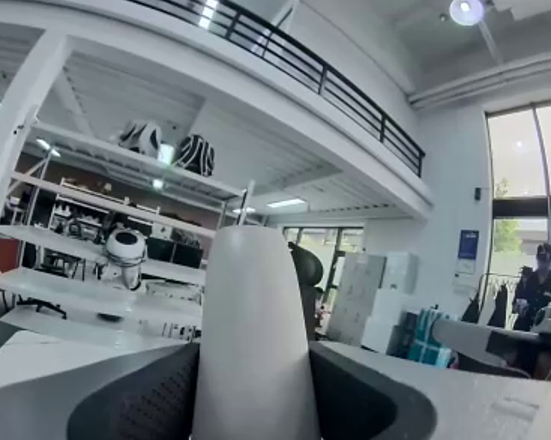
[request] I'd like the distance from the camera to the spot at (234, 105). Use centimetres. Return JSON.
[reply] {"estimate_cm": 193}
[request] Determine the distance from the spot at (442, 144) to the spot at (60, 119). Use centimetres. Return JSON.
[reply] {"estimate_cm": 678}
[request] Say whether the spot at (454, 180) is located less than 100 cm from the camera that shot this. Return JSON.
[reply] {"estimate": false}
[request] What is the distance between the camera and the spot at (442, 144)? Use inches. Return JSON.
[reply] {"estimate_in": 142}
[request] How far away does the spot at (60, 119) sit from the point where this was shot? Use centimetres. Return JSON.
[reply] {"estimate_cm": 277}
